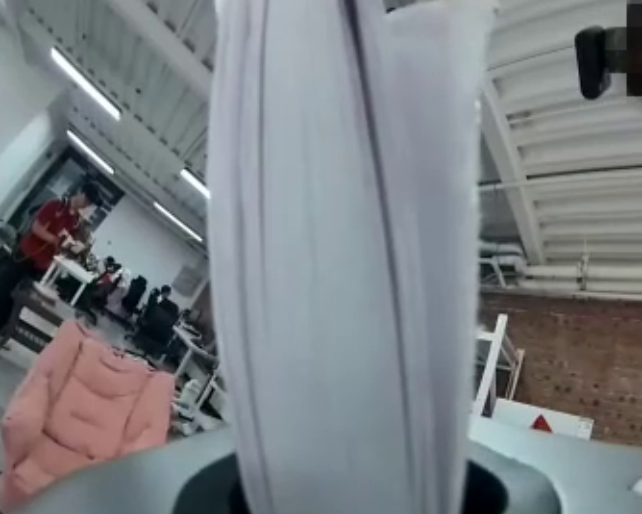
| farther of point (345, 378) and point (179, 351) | point (179, 351) |
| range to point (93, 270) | 430 centimetres |
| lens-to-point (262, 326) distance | 6 centimetres |
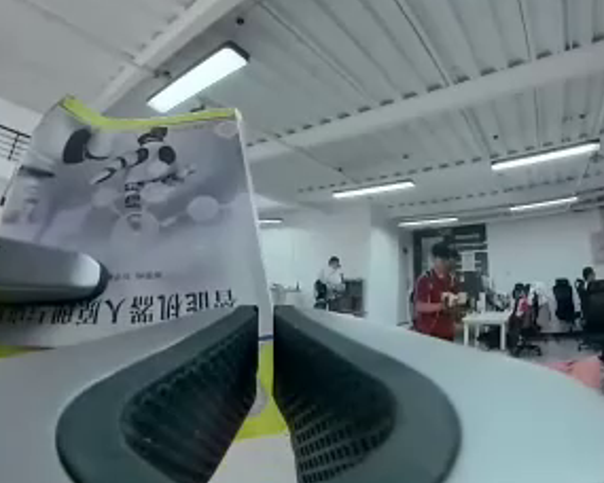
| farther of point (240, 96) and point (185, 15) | point (240, 96) |
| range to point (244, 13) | 173 centimetres |
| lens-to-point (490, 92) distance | 225 centimetres |
